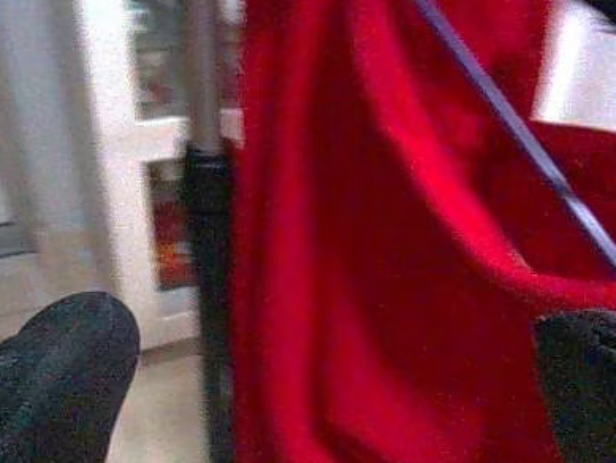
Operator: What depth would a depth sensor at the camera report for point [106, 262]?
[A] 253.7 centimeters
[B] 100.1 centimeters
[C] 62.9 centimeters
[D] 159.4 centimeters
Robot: B
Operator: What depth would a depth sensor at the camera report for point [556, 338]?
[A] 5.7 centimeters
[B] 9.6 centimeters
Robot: B
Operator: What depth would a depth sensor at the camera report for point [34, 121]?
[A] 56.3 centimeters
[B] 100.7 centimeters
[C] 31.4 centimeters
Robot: B
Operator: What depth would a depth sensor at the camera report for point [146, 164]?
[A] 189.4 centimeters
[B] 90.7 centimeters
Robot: B
